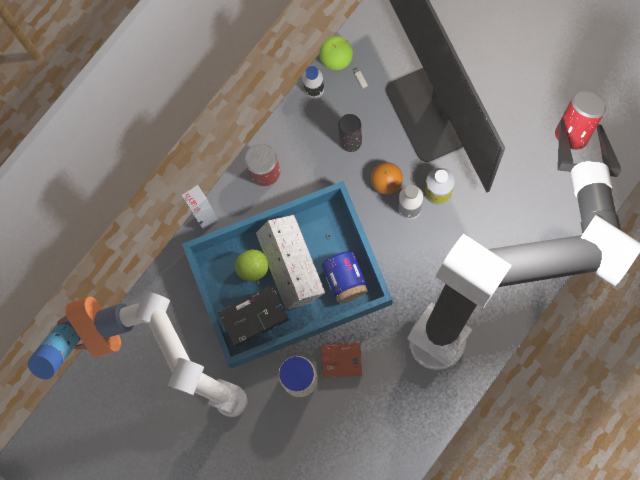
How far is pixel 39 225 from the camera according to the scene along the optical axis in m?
2.956

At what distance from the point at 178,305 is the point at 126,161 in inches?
25.42

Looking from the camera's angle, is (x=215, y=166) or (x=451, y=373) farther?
(x=215, y=166)

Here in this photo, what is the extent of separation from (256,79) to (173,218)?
0.490 meters

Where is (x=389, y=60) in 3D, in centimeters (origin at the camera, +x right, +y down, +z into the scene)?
(16.9, -43.7, 281.5)

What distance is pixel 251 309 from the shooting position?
2.567 meters

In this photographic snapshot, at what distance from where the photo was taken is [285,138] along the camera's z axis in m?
2.783

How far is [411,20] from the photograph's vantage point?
2.559 metres

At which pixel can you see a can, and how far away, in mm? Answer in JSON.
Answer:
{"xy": [350, 132], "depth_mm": 2638}

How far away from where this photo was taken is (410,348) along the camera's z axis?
8.612 ft

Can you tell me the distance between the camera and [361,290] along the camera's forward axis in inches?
103.08

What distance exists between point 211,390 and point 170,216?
110.6 cm

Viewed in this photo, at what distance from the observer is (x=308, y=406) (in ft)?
8.652

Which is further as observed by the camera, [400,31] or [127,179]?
[127,179]

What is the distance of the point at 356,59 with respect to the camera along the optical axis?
9.251 ft

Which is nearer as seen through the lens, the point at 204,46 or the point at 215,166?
the point at 204,46

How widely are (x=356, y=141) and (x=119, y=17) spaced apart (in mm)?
1187

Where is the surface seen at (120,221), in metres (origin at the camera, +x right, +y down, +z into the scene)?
(-0.586, -0.054, 3.396)
